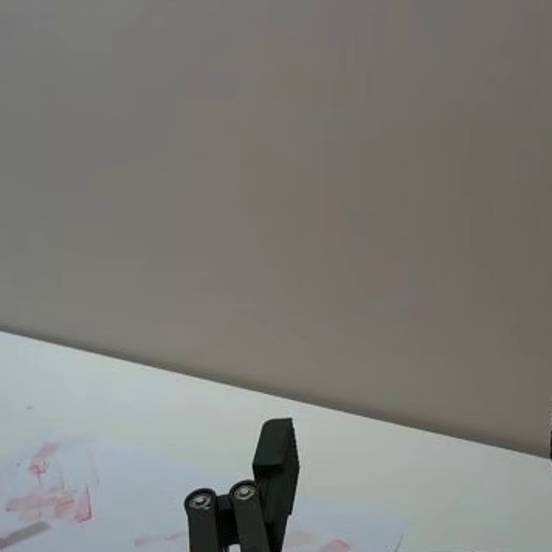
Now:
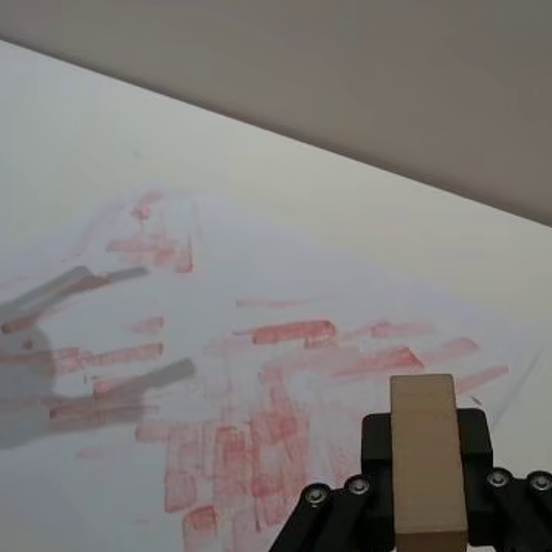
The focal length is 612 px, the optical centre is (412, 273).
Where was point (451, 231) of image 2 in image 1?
[321, 443]
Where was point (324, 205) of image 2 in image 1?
[209, 434]
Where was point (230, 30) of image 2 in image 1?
[115, 287]
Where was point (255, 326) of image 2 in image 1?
out of view
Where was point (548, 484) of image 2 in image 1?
on the gripper
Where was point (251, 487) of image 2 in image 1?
out of view
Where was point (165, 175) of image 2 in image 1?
[58, 426]
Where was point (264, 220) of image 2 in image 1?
[155, 458]
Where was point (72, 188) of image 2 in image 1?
out of view
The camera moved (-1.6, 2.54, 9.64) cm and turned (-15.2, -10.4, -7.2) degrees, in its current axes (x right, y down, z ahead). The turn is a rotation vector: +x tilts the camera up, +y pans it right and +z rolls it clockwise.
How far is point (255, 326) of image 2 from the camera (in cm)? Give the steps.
In image 1: out of view, so can't triangulate
Depth ~ 31.8 cm
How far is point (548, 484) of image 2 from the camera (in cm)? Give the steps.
In image 1: it moves with the camera, so can't triangulate
Depth ~ 14.1 cm
